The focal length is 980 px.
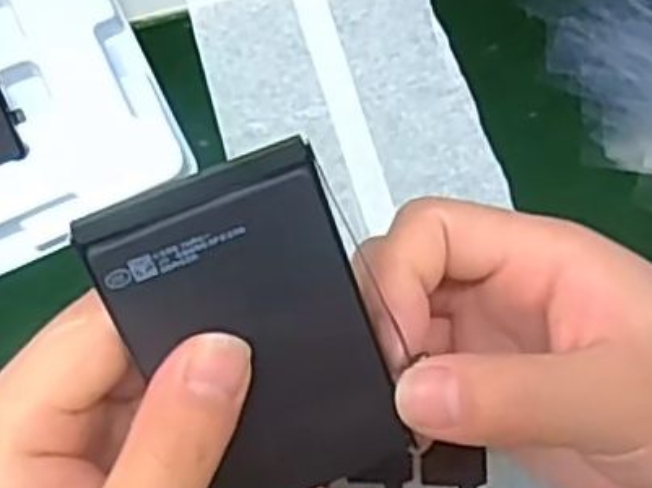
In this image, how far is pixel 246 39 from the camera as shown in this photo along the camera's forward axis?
35.6cm

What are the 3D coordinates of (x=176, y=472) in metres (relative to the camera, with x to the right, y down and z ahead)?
(-0.029, 0.045, 0.192)

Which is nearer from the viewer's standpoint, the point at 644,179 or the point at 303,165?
the point at 303,165

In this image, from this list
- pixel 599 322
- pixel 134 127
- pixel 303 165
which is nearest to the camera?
pixel 303 165

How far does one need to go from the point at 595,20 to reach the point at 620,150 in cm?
5.3

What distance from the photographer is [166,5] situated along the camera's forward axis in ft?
1.18

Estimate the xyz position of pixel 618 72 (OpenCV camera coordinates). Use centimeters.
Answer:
(10.5, -6.2, 35.1)

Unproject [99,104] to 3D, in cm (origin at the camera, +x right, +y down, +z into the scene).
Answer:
(-7.8, -4.8, 33.6)

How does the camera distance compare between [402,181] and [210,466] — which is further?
[402,181]

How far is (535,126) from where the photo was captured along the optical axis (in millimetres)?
344

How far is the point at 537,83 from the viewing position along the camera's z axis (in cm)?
35.0

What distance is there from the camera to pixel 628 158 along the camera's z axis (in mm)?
339

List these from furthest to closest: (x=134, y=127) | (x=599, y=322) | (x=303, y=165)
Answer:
(x=134, y=127)
(x=599, y=322)
(x=303, y=165)

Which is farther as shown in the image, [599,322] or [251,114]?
[251,114]

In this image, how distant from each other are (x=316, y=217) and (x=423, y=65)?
17.2 centimetres

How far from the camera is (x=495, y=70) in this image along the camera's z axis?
1.150 feet

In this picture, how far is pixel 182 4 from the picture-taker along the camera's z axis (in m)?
0.36

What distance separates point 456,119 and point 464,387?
0.16m

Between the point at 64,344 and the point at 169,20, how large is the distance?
0.624 feet

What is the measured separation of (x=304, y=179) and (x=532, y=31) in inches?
7.70

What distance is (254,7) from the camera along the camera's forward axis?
360mm

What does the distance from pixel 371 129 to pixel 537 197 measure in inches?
2.44

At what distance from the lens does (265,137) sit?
1.129 feet
